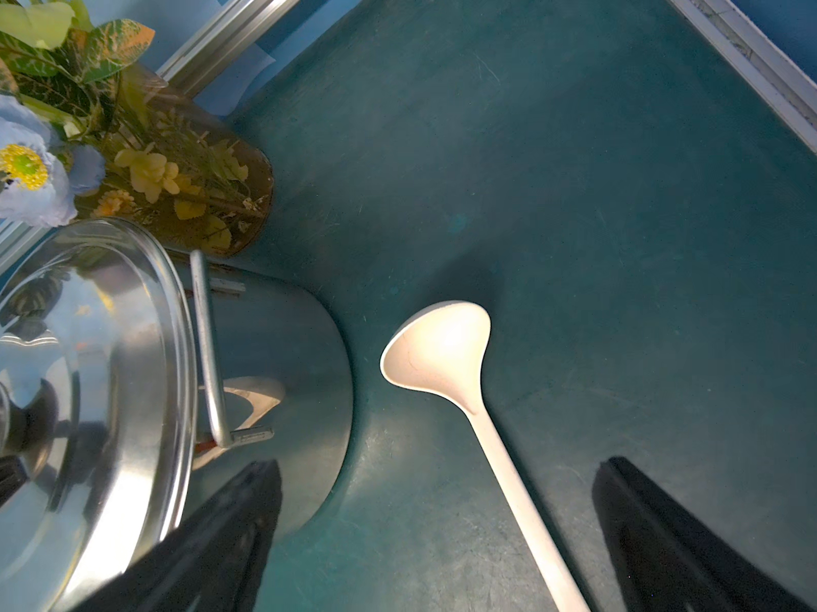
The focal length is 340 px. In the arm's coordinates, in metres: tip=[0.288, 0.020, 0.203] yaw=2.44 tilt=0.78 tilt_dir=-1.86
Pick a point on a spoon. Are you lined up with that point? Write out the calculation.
Spoon: at (435, 349)
Spot straight below the gripper: (523, 419)
Offset right in the image ≈ -0.060 m
Offset up in the image ≈ 0.050 m
Image right, in the arm's axes = (cos(yaw), sin(yaw)) = (cos(2.44), sin(2.44)) = (-0.764, 0.645)
Image up, in the arm's axes = (-sin(yaw), cos(yaw)) = (-0.645, -0.764)
Move = offset right × image right + offset up × image up = -0.060 × (-0.764, 0.645) + 0.050 × (-0.645, -0.764) = (0.014, -0.077) m
Target = tip + move = (0.288, 0.020) + (0.014, -0.077) = (0.302, -0.057) m
Length of the move = √(0.014² + (-0.077)²) = 0.078 m
Lined up (within 0.02 m)? 0.078 ≥ 0.02, so no
